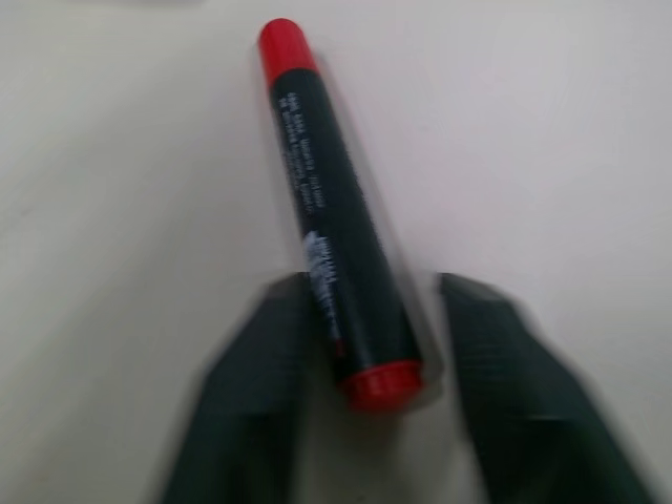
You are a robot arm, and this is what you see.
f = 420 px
| the slim black red-capped marker at x=333, y=237 camera depth | 9.2 centimeters. |
| Distance (the point at x=379, y=313, the slim black red-capped marker at x=333, y=237) | 2.0 centimeters. |
| Euclidean the point at x=434, y=343–the point at x=395, y=289 | 1.6 centimeters. |
